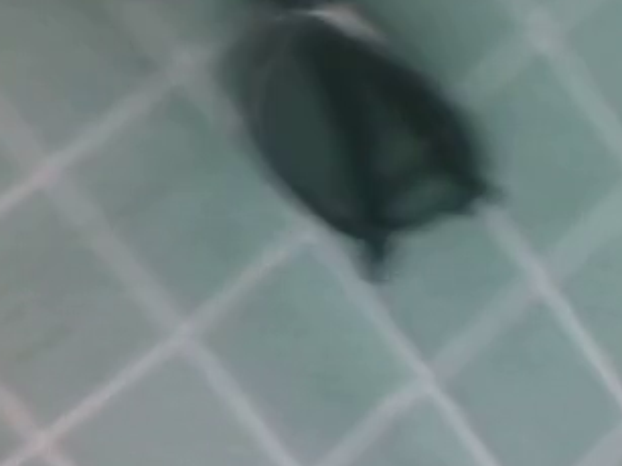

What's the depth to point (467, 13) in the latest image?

316 millimetres.

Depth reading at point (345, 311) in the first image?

313 millimetres.

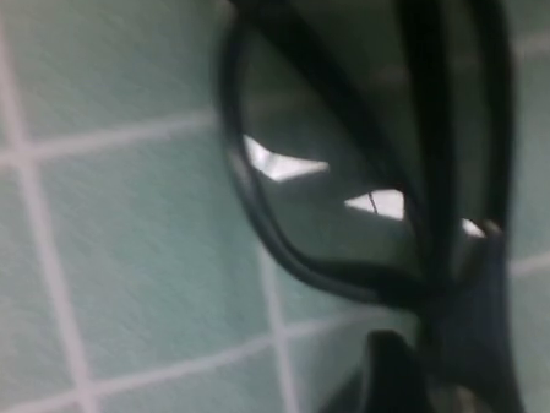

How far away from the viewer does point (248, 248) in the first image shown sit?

306 millimetres.

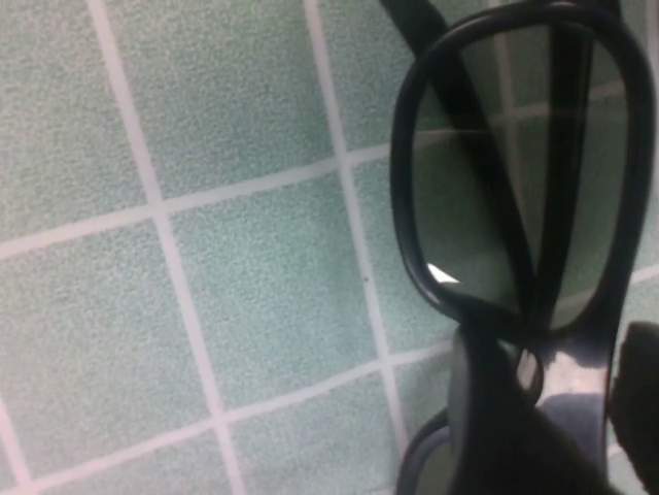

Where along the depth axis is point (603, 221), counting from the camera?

153 millimetres.

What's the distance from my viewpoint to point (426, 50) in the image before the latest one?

150 millimetres.

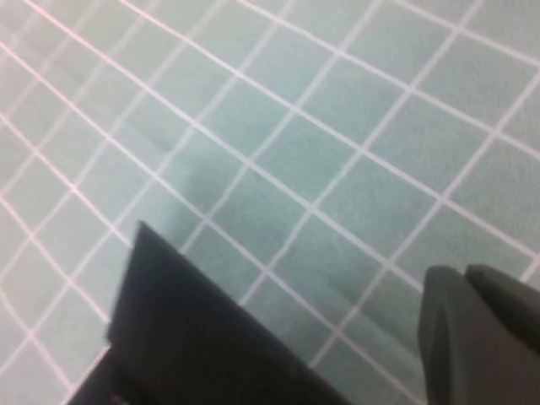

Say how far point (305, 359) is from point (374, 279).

55 millimetres.

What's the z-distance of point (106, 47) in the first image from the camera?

296 millimetres.

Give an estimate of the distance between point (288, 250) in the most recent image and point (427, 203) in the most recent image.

81 millimetres.

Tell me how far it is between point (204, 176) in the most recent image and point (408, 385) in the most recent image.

178 millimetres.

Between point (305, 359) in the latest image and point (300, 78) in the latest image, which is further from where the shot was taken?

Point (300, 78) in the latest image.

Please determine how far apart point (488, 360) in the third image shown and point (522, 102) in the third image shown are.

70 millimetres.

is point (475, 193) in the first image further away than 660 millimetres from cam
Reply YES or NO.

NO.

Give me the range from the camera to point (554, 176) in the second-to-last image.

148 millimetres.

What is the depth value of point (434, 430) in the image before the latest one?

152 millimetres.

